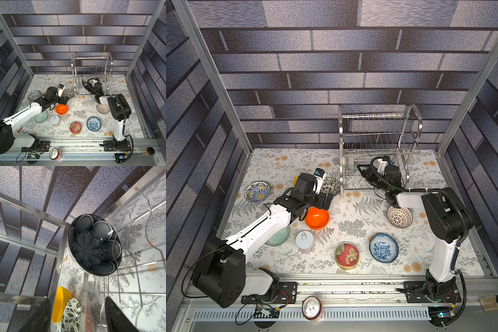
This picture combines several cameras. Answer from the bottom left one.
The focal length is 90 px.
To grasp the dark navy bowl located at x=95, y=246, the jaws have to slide right.
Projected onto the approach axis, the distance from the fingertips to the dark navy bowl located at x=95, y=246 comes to 13.2 cm.
